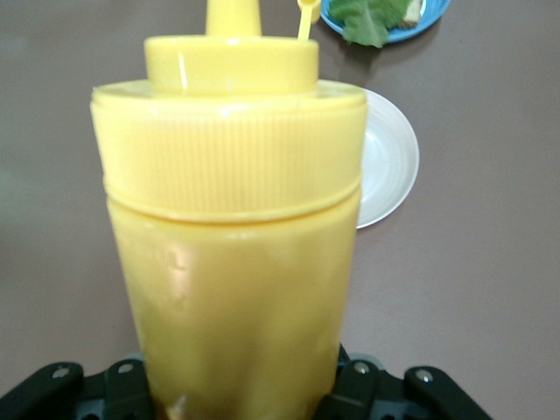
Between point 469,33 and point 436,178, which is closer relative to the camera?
point 436,178

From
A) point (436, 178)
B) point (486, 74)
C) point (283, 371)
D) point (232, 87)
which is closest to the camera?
point (232, 87)

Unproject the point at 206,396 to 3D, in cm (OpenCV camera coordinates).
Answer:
(-1.9, 4.6, 8.4)

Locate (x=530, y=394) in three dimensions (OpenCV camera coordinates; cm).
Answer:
(24.6, 18.1, 33.3)

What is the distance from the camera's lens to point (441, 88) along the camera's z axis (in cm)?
45.0

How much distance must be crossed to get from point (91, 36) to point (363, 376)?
66.0cm

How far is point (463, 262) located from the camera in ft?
1.24

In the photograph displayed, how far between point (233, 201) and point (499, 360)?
1.303ft

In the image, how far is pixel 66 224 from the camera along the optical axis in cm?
45.4

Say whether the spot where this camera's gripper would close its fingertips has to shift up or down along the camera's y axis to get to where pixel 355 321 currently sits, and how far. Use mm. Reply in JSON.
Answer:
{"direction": "down", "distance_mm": 62}

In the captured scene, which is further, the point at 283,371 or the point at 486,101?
the point at 486,101

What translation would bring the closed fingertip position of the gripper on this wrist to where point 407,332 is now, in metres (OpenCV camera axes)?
(0.146, 0.070, 0.199)

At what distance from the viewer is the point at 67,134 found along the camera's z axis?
1.640 ft

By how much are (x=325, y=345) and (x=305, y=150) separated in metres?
0.06

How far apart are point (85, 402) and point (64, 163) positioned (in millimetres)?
481

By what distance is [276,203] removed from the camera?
65 millimetres

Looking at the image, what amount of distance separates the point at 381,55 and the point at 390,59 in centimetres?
1.5

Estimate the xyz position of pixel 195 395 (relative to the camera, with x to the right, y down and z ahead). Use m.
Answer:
(-0.022, 0.047, 0.086)

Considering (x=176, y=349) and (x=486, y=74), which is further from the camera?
(x=486, y=74)

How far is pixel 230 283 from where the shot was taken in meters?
0.07

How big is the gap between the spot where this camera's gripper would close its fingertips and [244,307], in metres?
0.10

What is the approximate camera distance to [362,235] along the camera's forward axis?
1.315ft

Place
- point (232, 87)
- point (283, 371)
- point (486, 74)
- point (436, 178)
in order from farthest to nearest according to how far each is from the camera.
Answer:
point (486, 74)
point (436, 178)
point (283, 371)
point (232, 87)

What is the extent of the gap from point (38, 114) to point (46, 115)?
0.02 m

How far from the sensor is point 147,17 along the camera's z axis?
0.55 metres

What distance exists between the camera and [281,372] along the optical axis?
0.08 m

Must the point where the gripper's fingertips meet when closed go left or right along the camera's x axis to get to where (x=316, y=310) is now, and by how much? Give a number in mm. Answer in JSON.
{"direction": "right", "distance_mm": 19}
